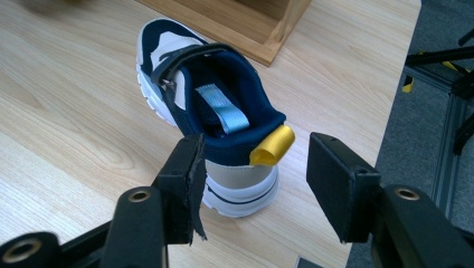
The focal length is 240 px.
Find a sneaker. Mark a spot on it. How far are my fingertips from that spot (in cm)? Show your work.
Where the fingertips would meet: at (255, 148), depth ≈ 11.2 cm
Sneaker: at (202, 92), depth ≈ 21.4 cm
Ahead = object depth − fingertip depth = 21.4 − 11.2 = 10.2 cm
Right of the fingertips ≈ -3.8 cm
Down from the fingertips ≈ -4.3 cm
Total distance = √(ahead² + right² + down²) = √(10.2² + (-3.8)² + (-4.3)²) = 11.7 cm
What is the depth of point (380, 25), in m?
0.369
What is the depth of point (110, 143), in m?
0.243
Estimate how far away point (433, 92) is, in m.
1.157
